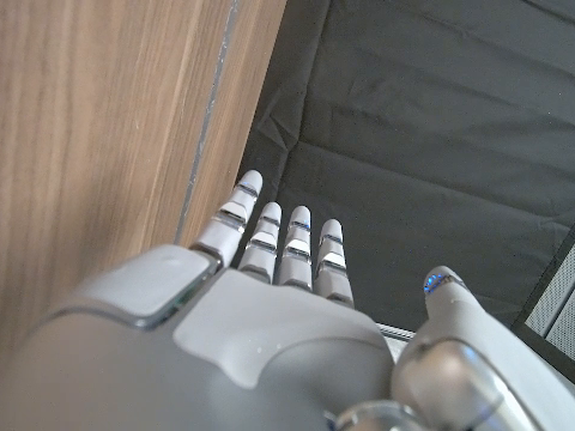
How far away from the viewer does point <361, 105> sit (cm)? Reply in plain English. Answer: The z-distance from the camera to point <361, 105> is 58.3 cm.
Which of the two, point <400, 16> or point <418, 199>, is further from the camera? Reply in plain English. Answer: Of the pair point <400, 16> and point <418, 199>, the one farther out is point <418, 199>.
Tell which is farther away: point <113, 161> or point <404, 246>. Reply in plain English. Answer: Ranking point <113, 161> and point <404, 246> by depth, the farther comes out as point <404, 246>.
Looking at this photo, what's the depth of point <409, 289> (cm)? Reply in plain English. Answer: From the viewpoint of this photo, point <409, 289> is 68.5 cm away.
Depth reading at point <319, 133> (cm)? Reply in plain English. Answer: The estimated depth of point <319, 133> from the camera is 60.5 cm.
